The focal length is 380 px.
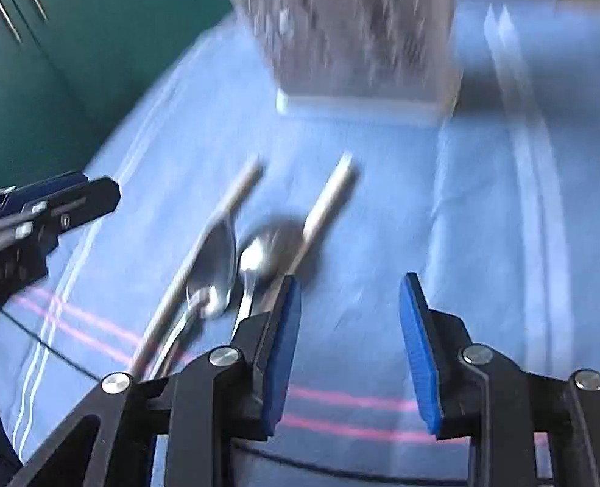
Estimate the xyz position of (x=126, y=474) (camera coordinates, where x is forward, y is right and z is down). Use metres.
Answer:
(0.057, -0.035, 0.046)

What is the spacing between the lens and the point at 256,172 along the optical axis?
0.877 ft

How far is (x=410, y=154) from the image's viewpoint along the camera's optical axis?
0.232 meters

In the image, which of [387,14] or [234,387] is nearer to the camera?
[234,387]

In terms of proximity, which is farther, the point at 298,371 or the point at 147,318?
the point at 147,318

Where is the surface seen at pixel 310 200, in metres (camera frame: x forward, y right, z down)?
(0.239, 0.007, -0.027)

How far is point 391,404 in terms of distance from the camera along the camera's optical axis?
0.163 m

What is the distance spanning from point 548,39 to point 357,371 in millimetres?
308

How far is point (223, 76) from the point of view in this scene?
0.348 metres

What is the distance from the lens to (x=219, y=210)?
0.258 m

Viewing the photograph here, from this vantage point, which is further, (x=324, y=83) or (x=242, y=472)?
(x=324, y=83)

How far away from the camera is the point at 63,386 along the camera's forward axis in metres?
0.222

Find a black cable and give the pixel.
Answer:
(358, 476)

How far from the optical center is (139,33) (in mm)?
654

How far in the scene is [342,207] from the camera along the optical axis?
0.230 metres

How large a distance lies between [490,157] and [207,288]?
0.195 m

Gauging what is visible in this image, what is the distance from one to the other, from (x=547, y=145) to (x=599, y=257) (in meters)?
0.085

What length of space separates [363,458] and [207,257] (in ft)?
0.472
